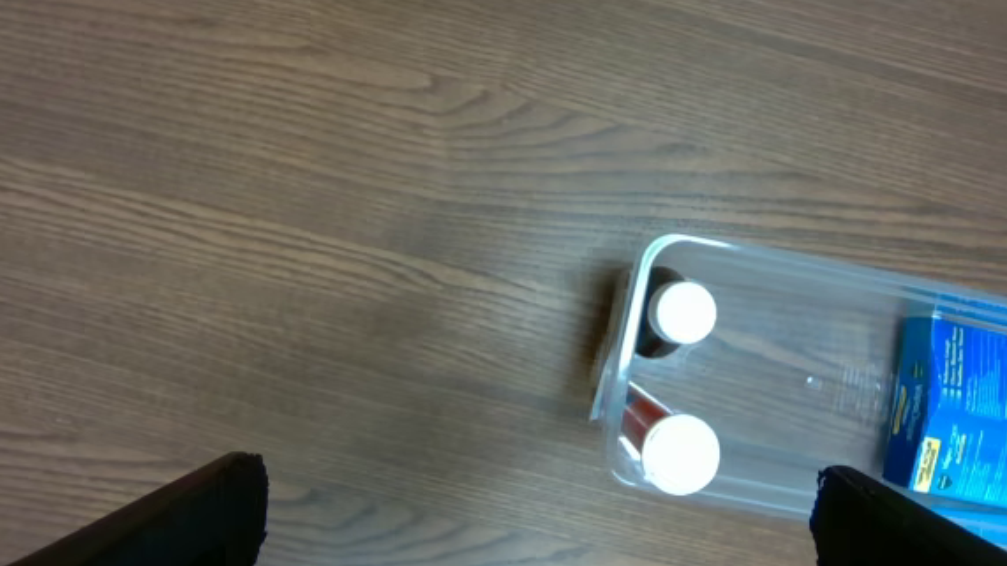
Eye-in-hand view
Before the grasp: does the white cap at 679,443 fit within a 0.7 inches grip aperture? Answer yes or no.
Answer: no
